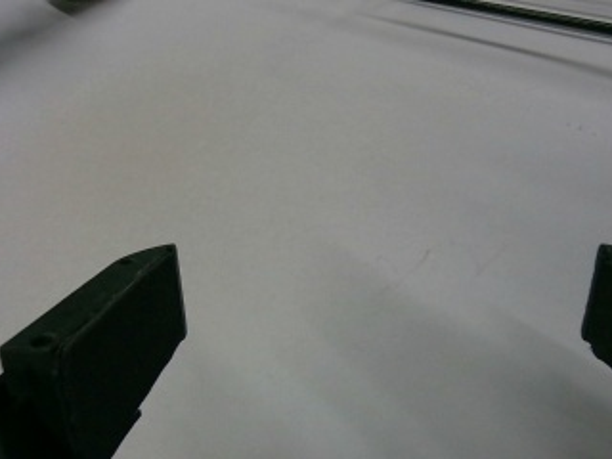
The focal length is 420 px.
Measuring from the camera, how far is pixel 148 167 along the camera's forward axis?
22.8 cm

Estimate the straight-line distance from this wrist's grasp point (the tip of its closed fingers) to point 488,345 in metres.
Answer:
0.046

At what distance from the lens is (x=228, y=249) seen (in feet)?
0.576

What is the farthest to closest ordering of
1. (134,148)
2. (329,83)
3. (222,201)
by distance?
(134,148), (329,83), (222,201)

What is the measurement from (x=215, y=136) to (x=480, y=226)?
0.479 feet

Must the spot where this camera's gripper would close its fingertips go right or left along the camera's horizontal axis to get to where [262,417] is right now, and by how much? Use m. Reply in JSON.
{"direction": "left", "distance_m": 0.032}

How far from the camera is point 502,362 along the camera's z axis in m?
0.116

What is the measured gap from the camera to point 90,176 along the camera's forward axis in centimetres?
24.1

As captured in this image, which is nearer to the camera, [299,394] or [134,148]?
[299,394]

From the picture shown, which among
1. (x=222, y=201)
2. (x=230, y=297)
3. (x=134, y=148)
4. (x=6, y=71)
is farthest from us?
(x=6, y=71)

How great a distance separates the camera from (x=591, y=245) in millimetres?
126

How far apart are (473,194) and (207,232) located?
112 millimetres

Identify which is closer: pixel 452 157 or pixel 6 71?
pixel 452 157

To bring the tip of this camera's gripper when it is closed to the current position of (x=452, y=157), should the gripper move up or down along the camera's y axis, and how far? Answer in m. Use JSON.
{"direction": "up", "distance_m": 0.036}

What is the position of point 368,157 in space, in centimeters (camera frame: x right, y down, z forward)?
(2.8, -3.2, 18.1)

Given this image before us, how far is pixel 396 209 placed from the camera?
6.30 inches

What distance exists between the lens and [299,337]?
0.142 metres

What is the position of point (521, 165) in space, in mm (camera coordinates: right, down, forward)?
(83, -25, 153)

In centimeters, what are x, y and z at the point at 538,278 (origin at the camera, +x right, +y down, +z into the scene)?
(7.4, 1.6, 12.6)

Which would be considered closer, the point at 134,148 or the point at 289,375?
the point at 289,375

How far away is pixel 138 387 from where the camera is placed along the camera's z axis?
75 mm

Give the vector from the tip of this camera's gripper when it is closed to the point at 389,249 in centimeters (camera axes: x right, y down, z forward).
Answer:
(1.2, 0.1, 3.9)

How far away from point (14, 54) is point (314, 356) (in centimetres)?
41.9

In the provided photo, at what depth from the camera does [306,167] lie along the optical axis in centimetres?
19.0

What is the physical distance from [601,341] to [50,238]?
0.234 meters

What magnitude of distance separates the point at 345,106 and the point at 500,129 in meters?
0.076

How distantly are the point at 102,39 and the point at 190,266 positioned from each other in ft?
0.908
